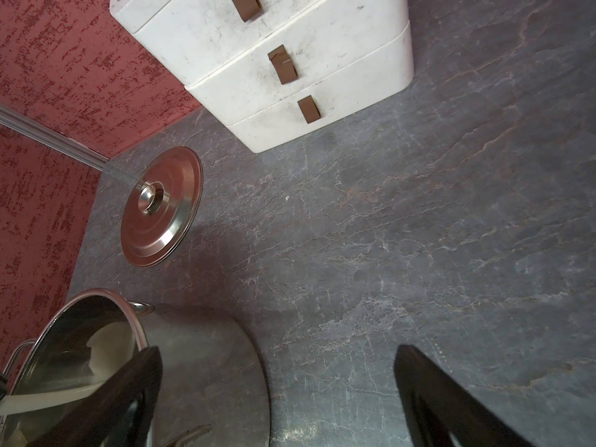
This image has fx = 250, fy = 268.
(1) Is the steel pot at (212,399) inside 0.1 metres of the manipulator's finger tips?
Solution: no
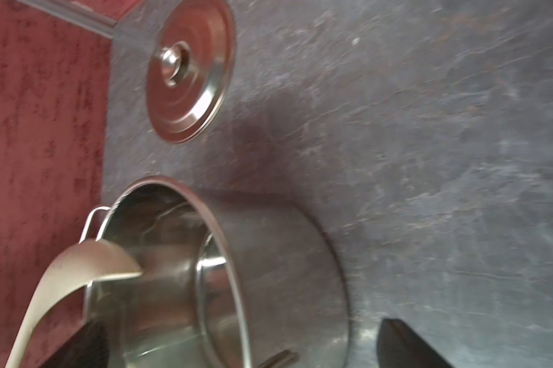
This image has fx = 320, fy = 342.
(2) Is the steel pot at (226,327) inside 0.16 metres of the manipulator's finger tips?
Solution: no
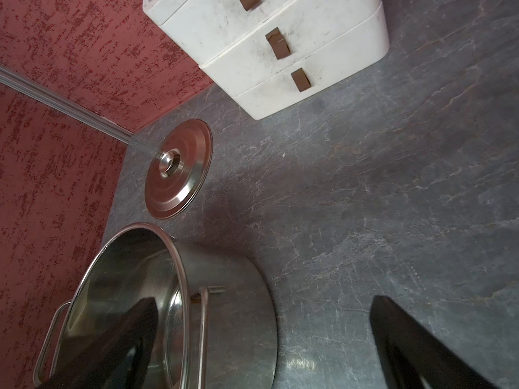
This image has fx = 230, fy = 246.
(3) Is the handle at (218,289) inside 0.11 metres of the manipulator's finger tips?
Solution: no
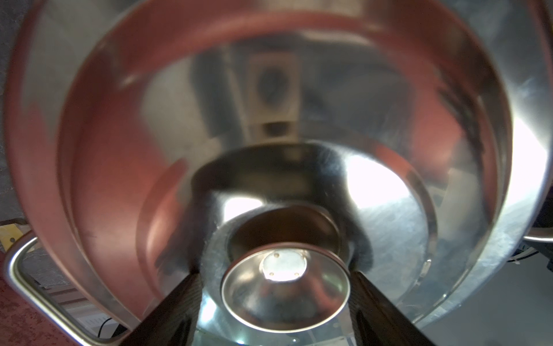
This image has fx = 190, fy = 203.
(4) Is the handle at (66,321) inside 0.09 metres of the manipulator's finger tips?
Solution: no
